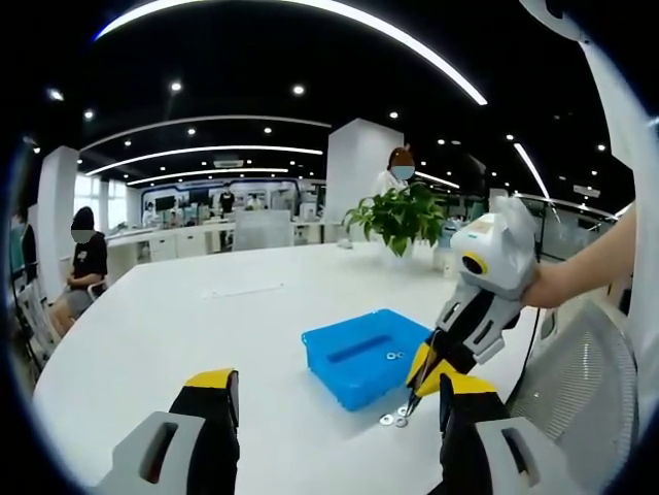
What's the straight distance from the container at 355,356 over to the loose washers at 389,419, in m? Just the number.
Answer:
0.125
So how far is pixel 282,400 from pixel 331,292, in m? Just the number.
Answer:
0.365
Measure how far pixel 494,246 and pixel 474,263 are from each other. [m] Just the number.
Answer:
0.024
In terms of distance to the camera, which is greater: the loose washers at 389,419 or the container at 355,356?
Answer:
container
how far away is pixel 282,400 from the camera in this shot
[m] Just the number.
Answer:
0.224
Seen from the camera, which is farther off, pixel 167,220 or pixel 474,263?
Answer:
pixel 167,220
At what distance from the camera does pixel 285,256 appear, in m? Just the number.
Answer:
0.947
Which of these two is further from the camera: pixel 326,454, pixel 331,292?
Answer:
pixel 331,292
